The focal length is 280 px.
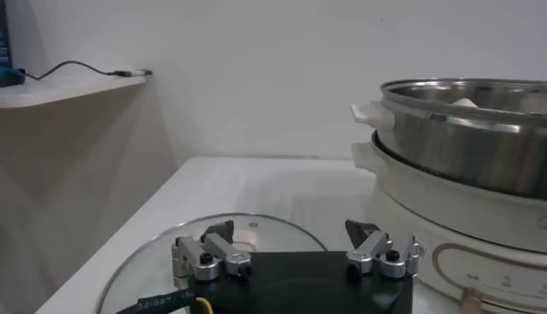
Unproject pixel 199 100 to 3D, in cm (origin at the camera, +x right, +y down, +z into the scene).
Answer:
(-19.1, -14.8, 70.0)

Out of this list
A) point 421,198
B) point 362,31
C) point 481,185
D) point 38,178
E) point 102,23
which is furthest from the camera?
point 38,178

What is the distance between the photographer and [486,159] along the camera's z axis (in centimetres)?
24.5

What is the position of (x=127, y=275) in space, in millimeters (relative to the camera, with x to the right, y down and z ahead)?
(-192, 149, 359)

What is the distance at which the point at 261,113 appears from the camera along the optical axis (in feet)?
2.290

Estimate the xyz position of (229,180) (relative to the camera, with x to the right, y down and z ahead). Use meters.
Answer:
(-0.102, 0.045, 0.615)

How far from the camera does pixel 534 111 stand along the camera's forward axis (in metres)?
0.416

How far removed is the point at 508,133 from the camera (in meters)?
0.231

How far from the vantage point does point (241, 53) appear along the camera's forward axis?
65.0cm

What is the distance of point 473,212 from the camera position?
26.6cm

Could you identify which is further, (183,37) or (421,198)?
(183,37)

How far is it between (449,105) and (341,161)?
444 mm

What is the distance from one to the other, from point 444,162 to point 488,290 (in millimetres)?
136

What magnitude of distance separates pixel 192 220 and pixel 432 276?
35.2 centimetres

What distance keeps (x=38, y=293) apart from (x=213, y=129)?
953 mm

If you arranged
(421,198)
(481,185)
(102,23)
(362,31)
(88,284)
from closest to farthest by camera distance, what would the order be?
(481,185), (421,198), (88,284), (362,31), (102,23)

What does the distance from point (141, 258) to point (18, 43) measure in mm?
687

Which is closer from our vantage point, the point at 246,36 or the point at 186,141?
the point at 246,36

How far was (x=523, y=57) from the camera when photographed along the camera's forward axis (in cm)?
59.8

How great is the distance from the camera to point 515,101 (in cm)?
42.5

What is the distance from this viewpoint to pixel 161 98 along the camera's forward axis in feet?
2.319

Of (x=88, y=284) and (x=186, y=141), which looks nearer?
(x=88, y=284)

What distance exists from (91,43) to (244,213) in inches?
22.78
